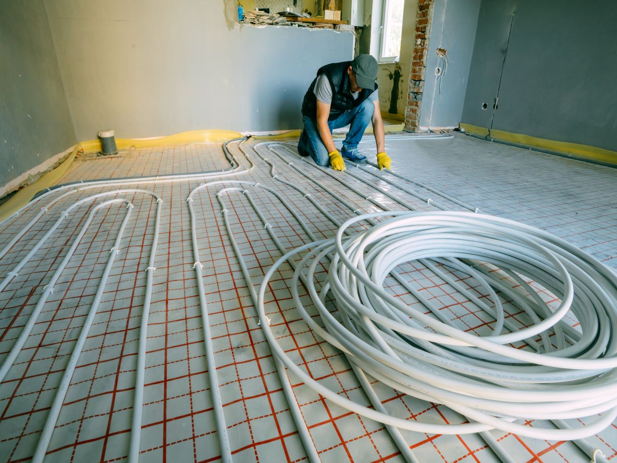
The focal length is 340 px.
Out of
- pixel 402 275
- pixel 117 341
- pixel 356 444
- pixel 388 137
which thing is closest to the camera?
pixel 356 444

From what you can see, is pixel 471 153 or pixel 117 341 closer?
pixel 117 341

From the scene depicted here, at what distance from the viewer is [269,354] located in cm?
111

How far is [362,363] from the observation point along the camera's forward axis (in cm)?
99

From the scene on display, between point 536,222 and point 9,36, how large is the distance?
4.04 m

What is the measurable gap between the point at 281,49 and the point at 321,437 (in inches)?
173

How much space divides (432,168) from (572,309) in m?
2.16

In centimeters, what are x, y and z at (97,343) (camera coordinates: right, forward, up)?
(-71, 114, -37)

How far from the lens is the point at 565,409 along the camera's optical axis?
0.81m

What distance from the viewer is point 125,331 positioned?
46.9 inches

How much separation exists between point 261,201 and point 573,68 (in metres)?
3.82

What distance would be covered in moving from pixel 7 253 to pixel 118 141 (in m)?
2.60

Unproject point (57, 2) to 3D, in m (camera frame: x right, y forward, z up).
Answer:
(-2.49, 3.32, 2.27)

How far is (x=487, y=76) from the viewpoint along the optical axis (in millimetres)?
4641

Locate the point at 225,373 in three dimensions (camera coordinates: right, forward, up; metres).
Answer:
(-0.25, 1.04, -0.43)

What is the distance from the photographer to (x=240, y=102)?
4273 mm

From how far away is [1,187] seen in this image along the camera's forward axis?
2.34 meters

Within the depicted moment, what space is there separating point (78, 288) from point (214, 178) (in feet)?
5.11

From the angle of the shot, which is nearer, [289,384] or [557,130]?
[289,384]

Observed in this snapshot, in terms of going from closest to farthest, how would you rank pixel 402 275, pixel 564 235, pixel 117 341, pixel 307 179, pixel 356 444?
pixel 356 444 < pixel 117 341 < pixel 402 275 < pixel 564 235 < pixel 307 179

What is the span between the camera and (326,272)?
1540 millimetres

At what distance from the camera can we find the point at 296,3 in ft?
26.4

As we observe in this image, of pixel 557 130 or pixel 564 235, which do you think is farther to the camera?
pixel 557 130
